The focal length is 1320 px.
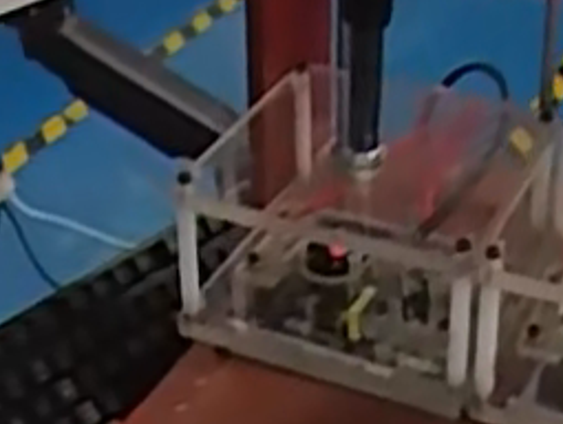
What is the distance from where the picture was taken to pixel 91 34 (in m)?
0.977

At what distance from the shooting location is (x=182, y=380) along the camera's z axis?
68.5 cm

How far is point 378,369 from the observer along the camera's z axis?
2.168ft

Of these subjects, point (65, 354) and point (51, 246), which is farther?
point (51, 246)

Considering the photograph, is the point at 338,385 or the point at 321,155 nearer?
the point at 338,385

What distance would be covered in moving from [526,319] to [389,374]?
74 millimetres

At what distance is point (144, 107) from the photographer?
44.29 inches

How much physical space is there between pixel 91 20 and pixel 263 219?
346mm

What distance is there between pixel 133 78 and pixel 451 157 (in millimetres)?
421

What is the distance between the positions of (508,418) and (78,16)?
474 millimetres

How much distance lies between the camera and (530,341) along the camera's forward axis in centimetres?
63.6

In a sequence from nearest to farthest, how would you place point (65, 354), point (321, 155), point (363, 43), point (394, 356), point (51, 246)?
point (363, 43) < point (394, 356) < point (321, 155) < point (65, 354) < point (51, 246)

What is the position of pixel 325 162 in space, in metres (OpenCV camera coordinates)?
(0.026, -0.029, 0.762)

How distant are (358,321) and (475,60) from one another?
185 millimetres

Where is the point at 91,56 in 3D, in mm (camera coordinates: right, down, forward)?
(-144, -118, 1006)

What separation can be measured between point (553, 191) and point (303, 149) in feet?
0.478

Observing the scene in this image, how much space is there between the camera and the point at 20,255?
3.378 feet

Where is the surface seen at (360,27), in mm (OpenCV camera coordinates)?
(36, -83, 589)

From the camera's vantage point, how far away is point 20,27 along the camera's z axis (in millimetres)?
939

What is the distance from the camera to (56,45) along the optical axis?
97.3 cm

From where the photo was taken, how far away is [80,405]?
2.693 feet

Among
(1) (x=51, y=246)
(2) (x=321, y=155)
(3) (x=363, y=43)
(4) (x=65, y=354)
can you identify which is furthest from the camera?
(1) (x=51, y=246)

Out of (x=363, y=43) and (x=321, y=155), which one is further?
(x=321, y=155)
